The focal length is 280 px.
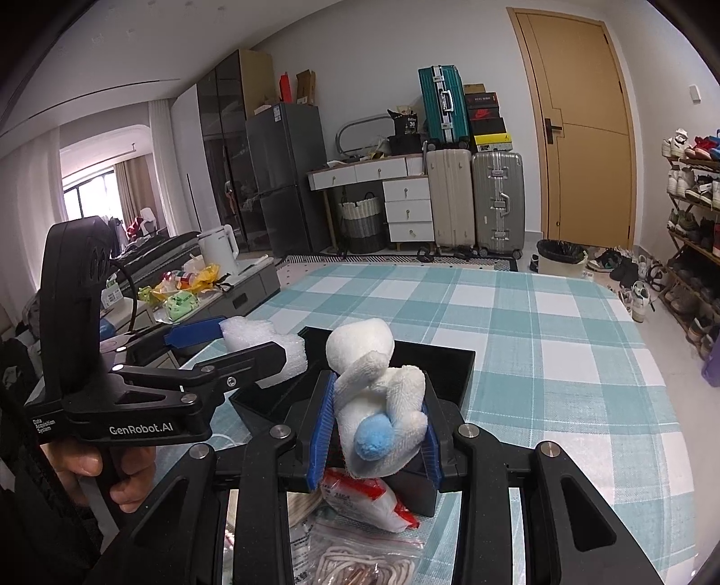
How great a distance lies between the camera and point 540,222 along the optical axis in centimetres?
188.6

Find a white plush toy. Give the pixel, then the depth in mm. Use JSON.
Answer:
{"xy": [378, 396], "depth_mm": 104}

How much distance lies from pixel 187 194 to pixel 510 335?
3711 millimetres

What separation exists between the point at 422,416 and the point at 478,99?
82.40 inches

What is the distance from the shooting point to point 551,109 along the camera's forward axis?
1.35 m

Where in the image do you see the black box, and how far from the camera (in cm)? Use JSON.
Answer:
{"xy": [450, 374], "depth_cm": 22.9}

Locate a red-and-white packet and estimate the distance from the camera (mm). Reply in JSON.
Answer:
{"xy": [365, 500], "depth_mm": 131}

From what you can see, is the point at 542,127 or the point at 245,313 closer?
the point at 245,313

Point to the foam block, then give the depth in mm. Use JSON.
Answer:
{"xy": [252, 338], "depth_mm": 178}

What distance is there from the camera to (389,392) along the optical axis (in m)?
0.10

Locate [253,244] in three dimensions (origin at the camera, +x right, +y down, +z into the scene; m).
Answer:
(-1.328, -0.748, 2.785)

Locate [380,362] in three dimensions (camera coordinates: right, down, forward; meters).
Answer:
(0.002, 0.019, 0.104)

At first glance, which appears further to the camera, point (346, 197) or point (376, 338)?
point (346, 197)

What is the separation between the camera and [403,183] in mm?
1781

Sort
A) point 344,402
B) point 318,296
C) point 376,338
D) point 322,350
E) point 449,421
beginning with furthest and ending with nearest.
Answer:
point 318,296, point 322,350, point 376,338, point 344,402, point 449,421

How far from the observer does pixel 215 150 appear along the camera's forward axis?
2.22 metres

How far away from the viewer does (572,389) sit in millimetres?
233

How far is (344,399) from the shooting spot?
109 millimetres

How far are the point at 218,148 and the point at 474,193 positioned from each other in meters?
2.56

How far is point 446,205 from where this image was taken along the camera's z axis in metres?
1.73

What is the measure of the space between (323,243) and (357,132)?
1054 millimetres
